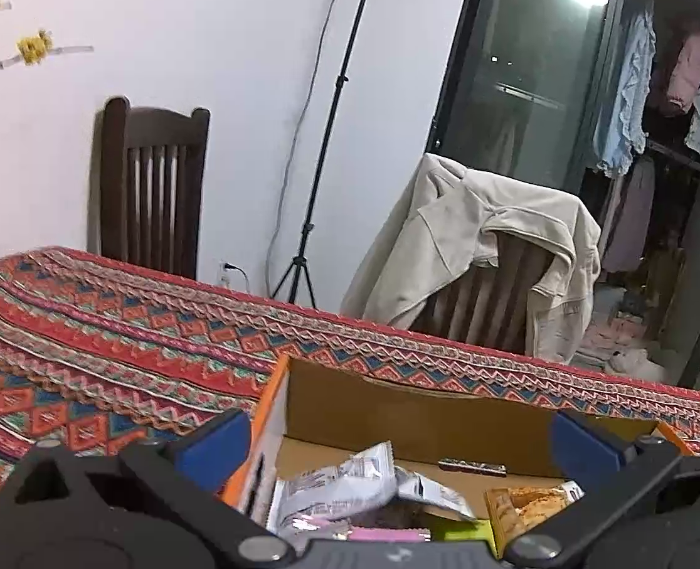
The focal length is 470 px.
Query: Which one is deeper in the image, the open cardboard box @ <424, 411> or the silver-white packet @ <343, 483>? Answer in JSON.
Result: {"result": "open cardboard box"}
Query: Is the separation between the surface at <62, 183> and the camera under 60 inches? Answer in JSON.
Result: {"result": true}
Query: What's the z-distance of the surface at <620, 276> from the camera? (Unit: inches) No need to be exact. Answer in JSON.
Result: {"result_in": 133}
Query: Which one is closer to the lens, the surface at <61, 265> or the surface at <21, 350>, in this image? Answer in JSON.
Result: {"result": "surface at <21, 350>"}
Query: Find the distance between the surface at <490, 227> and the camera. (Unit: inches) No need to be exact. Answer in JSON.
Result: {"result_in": 43}
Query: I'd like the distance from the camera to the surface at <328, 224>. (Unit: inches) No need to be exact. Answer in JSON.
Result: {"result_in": 71}
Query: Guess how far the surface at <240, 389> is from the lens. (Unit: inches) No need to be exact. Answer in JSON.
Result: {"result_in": 16}
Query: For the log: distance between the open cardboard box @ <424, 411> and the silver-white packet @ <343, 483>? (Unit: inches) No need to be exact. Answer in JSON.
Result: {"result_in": 4}
